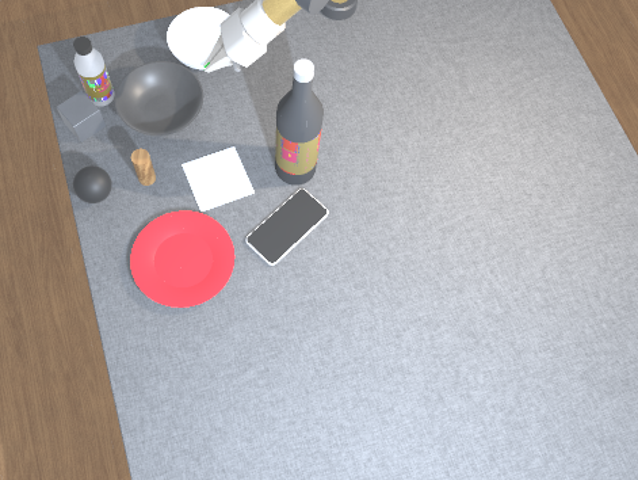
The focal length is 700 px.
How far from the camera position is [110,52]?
1.371 metres

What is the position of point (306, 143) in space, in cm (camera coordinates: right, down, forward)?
(-2.0, -15.9, 115.3)

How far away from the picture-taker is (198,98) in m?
1.308

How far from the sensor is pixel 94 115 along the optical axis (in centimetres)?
125.6

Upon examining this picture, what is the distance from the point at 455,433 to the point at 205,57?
83.9cm

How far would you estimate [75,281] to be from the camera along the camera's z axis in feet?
5.995

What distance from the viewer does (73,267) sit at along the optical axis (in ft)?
6.041

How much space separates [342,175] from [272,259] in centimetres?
21.3

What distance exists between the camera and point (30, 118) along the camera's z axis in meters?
2.006

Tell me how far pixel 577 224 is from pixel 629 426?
1.180 feet

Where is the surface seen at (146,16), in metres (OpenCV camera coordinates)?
(-0.537, -0.695, 2.173)

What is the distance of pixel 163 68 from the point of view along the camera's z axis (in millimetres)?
1324

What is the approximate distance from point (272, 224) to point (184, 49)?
415mm

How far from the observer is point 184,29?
1.377m

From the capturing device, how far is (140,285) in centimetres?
117.7

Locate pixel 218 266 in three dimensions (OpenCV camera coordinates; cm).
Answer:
(-17.3, 4.6, 120.5)

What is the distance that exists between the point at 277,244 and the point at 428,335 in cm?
30.3
